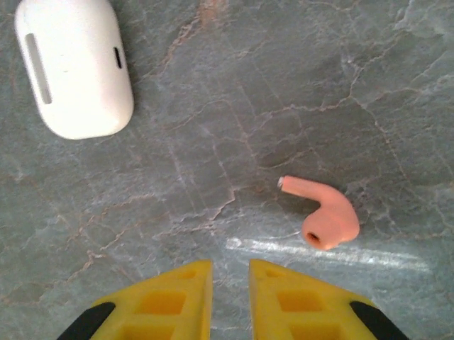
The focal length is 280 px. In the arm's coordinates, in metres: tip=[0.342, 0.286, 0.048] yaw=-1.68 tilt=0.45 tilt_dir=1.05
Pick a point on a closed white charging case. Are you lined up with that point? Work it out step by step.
Closed white charging case: at (74, 67)
Spot straight below the gripper: (258, 232)
Gap right in the picture: about -0.069 m
Gap up in the picture: about 0.068 m
Picture right, in the arm's axes = (cos(yaw), sin(yaw)) = (cos(-1.68), sin(-1.68)) = (-0.109, -0.994)
Picture up, in the arm's axes = (-sin(yaw), cos(yaw)) = (0.994, -0.109)
Move = gap right * picture right + gap up * picture up = -0.069 * (-0.109, -0.994) + 0.068 * (0.994, -0.109) = (0.075, 0.061) m
New position = tip + move = (0.342, 0.286) + (0.075, 0.061) = (0.417, 0.347) m
Distance to move = sqrt(0.075^2 + 0.061^2) = 0.097 m
Lined up (within 0.02 m)? 0.097 >= 0.02, so no
